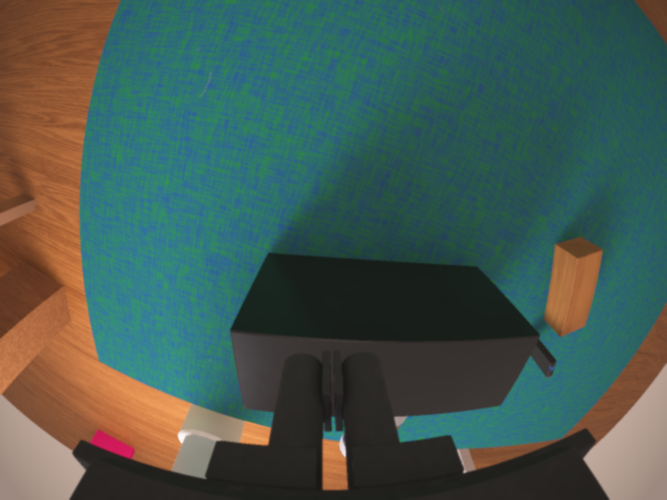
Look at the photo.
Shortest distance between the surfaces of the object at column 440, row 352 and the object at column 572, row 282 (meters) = 0.092
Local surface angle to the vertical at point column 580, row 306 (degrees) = 90
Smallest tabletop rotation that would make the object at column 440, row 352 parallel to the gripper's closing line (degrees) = 5
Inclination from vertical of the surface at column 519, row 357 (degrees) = 90
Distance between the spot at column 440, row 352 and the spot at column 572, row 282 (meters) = 0.177
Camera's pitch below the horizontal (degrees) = 68
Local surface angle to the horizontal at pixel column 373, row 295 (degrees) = 90
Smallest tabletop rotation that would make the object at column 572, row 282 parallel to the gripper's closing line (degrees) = 78
